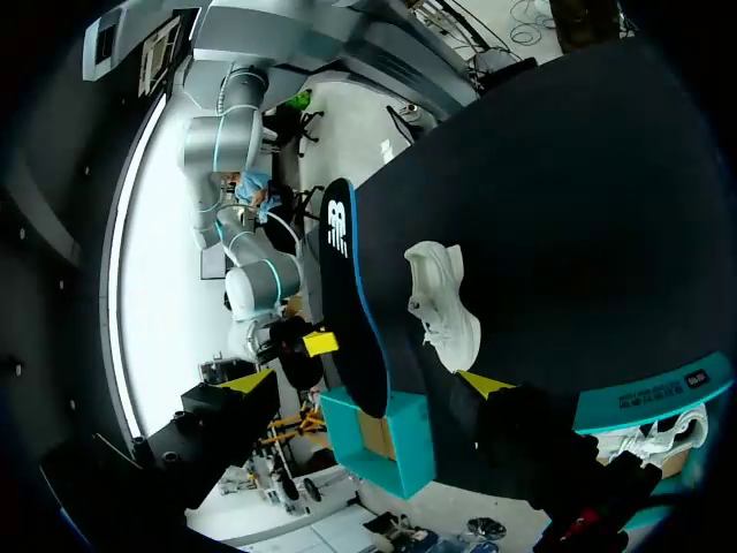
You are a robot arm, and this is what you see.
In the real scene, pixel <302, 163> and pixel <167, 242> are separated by 2.11 meters, point to point.
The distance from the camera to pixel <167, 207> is 2.39 meters.
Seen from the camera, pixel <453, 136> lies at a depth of 0.48 meters.
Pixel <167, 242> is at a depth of 2.36 meters.
